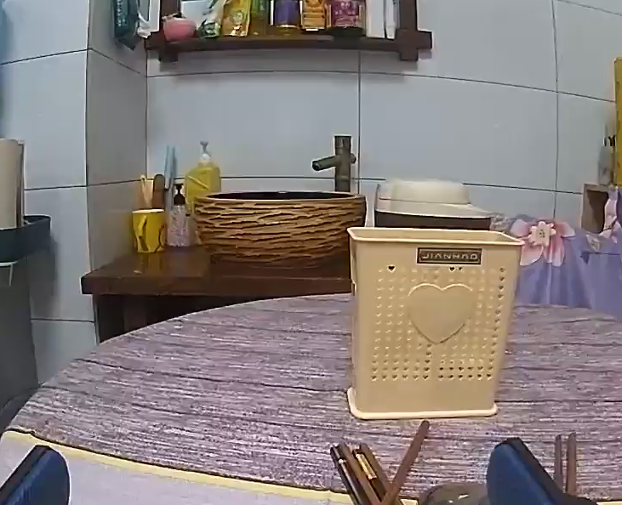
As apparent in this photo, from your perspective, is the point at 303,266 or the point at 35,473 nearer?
the point at 35,473

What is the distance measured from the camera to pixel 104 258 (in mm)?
1120

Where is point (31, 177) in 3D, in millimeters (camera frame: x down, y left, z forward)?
(-176, 609, 1024)

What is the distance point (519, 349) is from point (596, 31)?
1.283 metres

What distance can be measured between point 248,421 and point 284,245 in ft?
2.051

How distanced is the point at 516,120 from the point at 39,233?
1269 mm

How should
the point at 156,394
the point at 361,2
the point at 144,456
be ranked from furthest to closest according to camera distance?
the point at 361,2 > the point at 156,394 > the point at 144,456

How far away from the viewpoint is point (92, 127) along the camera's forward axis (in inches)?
41.12

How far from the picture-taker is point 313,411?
441mm

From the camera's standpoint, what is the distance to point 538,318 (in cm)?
70.6

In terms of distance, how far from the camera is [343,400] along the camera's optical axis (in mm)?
468

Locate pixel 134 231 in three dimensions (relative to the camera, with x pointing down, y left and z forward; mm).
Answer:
(-57, 447, 1282)

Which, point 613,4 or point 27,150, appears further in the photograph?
point 613,4

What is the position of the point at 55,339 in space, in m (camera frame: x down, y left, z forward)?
(0.192, 0.582, 1.081)

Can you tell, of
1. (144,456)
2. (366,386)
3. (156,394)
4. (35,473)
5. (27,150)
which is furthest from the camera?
(27,150)

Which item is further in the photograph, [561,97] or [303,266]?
[561,97]

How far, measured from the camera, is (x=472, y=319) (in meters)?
0.415

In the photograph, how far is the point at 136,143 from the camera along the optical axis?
52.08 inches

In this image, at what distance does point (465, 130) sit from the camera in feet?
4.625

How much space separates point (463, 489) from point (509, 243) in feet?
0.645

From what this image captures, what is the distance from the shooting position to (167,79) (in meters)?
1.386

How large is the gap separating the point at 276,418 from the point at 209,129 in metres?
1.123

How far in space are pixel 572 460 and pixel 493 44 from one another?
1318 millimetres
